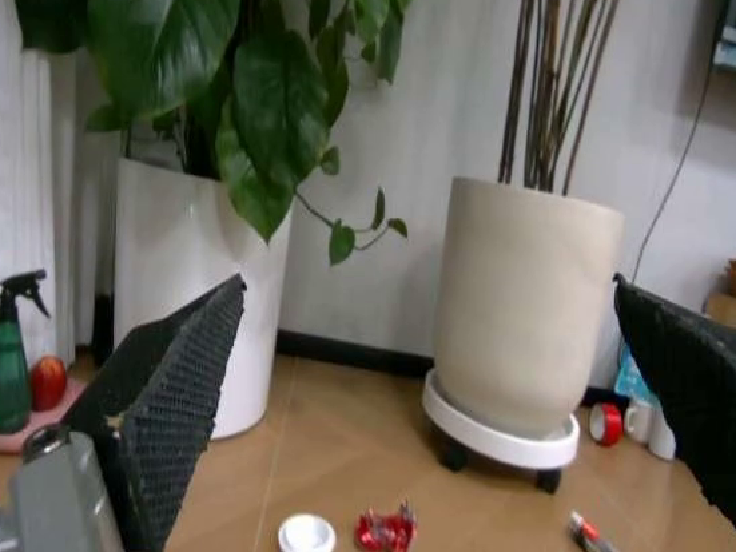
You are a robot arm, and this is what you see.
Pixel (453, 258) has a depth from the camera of 1008 millimeters.
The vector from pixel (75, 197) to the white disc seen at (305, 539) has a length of 814 millimeters.
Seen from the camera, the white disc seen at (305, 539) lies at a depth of 699 millimeters.
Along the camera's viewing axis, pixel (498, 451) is 921 millimeters out.
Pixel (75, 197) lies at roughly 1029 millimeters from the camera.
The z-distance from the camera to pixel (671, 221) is 1425 millimeters.
